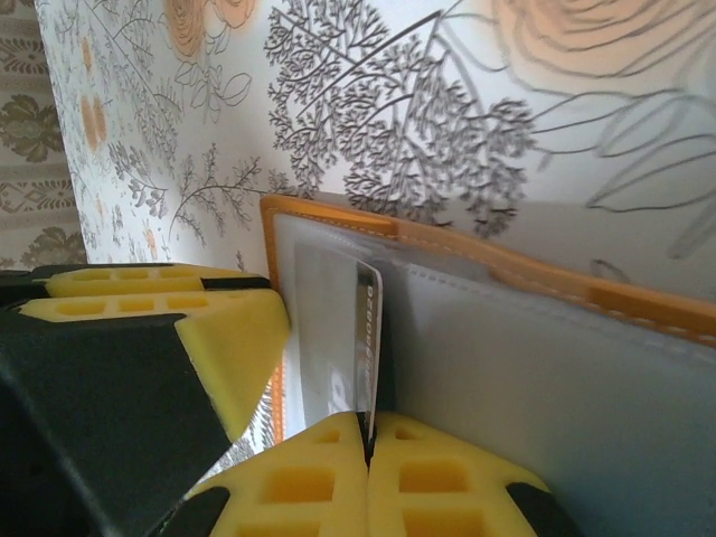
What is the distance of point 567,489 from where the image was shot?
0.067 meters

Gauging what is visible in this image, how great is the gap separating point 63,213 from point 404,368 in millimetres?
545

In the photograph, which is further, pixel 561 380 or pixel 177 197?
pixel 177 197

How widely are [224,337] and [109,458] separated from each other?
3.5 cm

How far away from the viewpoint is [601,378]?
0.060m

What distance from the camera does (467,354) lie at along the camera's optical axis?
77 mm

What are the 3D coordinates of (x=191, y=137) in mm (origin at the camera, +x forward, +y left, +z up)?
(173, 67, 52)

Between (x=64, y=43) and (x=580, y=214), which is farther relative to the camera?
(x=64, y=43)

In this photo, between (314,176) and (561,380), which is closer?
(561,380)

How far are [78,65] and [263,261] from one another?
269mm

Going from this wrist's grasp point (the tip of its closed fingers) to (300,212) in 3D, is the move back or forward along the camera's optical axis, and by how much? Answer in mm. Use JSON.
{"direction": "forward", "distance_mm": 27}

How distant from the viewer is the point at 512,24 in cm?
6.6

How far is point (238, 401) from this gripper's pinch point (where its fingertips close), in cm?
3.5

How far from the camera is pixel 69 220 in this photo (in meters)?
0.505

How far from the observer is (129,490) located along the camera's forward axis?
0.317 feet

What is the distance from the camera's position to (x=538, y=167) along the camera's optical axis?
68 millimetres

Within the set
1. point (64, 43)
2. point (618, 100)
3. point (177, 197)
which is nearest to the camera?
point (618, 100)

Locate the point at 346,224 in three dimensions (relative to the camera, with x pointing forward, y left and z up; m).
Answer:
(0.107, 0.004, 0.011)

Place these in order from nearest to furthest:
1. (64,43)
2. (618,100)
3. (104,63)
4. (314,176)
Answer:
1. (618,100)
2. (314,176)
3. (104,63)
4. (64,43)

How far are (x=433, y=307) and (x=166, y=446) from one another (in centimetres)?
7.0

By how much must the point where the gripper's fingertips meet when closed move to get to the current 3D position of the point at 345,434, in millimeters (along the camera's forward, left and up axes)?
(-13, 4, 5)

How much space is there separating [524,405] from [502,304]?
1.6 centimetres

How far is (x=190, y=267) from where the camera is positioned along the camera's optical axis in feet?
0.475

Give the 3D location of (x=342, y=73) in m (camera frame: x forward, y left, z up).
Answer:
(0.098, 0.004, 0.044)

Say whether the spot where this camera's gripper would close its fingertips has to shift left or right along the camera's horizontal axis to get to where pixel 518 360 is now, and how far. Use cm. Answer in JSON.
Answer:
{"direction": "right", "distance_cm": 2.4}

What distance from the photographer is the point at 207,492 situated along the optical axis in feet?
0.205

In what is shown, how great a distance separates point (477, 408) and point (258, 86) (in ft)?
0.344
